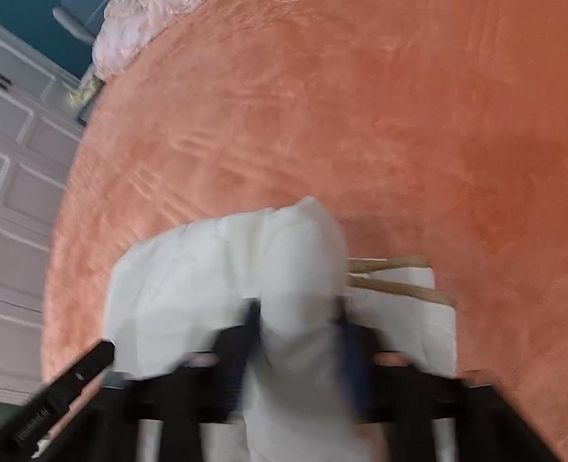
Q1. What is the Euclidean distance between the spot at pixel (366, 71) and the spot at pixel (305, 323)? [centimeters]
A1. Approximately 28.7 centimeters.

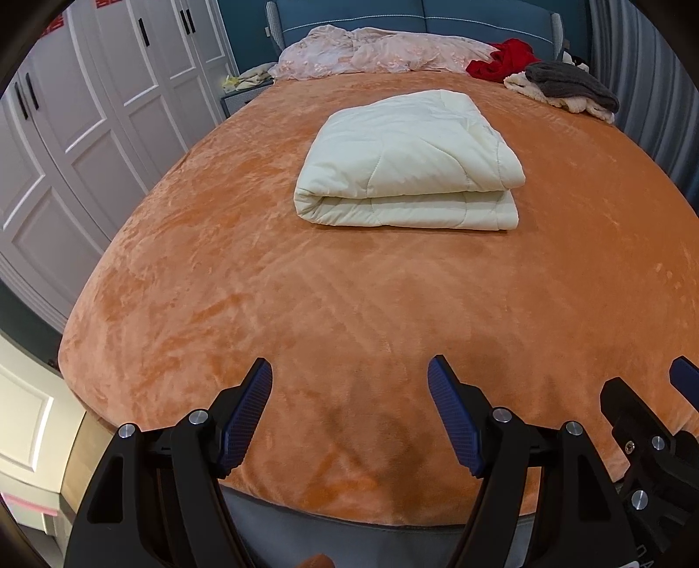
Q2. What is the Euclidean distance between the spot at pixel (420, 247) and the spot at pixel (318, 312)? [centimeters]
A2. Approximately 13.2 centimeters.

